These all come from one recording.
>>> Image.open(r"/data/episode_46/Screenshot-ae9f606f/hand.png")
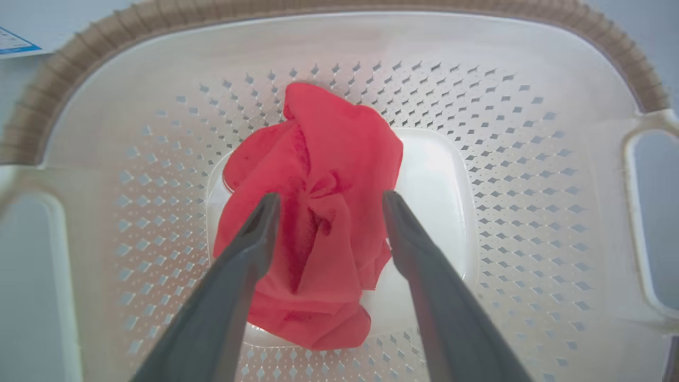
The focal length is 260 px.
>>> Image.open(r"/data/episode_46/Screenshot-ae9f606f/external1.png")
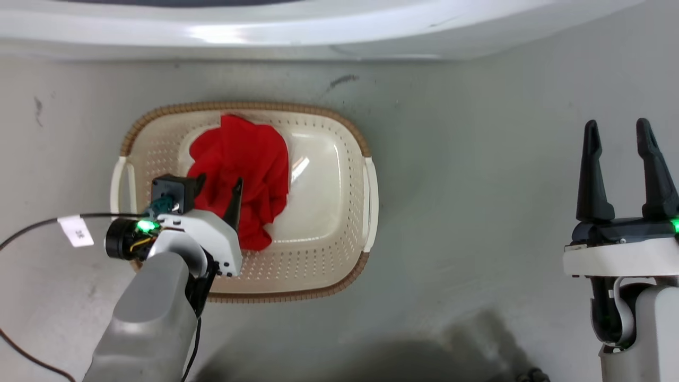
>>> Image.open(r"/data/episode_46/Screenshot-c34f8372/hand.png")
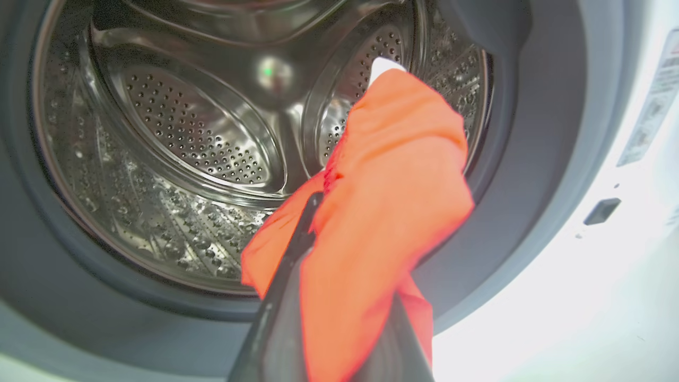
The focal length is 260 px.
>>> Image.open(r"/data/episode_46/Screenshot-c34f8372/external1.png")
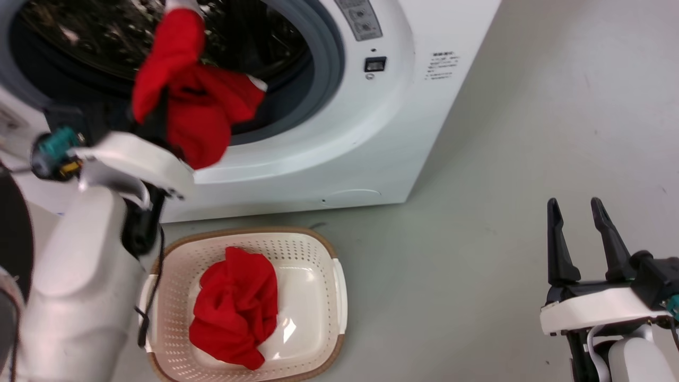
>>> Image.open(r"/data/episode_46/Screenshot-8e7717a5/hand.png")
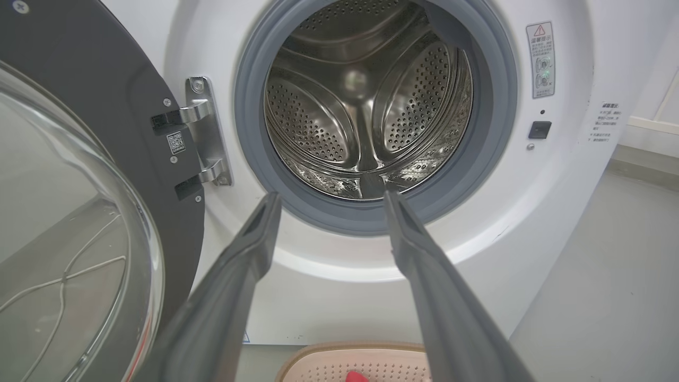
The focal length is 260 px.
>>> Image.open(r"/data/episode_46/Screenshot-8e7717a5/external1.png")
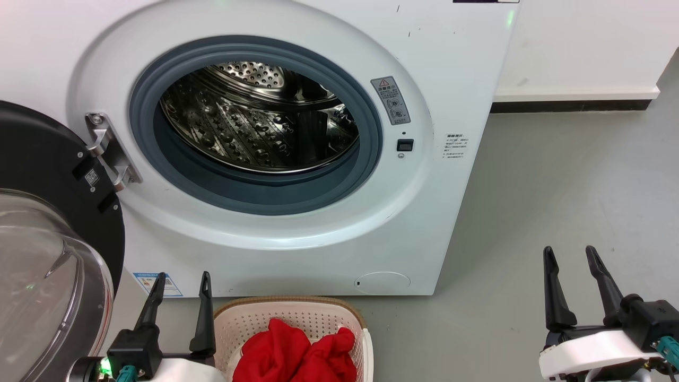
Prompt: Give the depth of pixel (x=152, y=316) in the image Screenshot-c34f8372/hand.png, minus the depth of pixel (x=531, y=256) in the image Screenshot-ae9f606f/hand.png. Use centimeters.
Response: -3.2

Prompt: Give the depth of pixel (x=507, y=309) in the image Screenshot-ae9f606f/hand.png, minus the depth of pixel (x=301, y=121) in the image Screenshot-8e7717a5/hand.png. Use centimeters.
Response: -50.3

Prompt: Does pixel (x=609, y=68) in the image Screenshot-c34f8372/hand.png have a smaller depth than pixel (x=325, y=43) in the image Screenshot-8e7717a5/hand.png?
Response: Yes.

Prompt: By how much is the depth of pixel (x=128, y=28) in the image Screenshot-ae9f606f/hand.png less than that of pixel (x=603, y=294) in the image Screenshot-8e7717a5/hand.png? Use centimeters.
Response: 55.0

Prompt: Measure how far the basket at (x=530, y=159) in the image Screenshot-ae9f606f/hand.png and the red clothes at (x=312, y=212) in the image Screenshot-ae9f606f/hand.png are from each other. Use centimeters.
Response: 18.3

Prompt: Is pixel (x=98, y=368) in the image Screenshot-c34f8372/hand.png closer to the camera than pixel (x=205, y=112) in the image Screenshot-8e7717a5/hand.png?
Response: Yes.

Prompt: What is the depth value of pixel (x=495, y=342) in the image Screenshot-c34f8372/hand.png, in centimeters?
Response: 26.4

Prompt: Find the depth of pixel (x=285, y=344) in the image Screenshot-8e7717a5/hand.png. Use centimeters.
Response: 54.4

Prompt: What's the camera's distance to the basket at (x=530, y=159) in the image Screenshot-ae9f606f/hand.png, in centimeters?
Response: 20.8

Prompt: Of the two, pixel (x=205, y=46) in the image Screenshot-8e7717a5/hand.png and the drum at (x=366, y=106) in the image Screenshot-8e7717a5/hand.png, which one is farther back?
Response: drum at (x=366, y=106) in the image Screenshot-8e7717a5/hand.png

